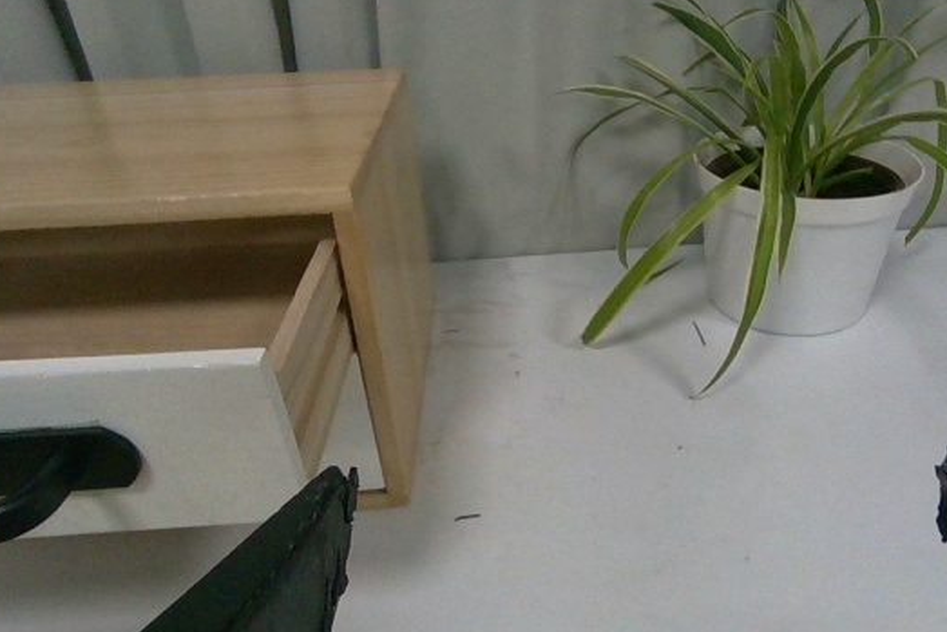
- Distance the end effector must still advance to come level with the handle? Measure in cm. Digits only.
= 11.7
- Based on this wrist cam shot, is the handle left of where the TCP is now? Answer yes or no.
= Yes
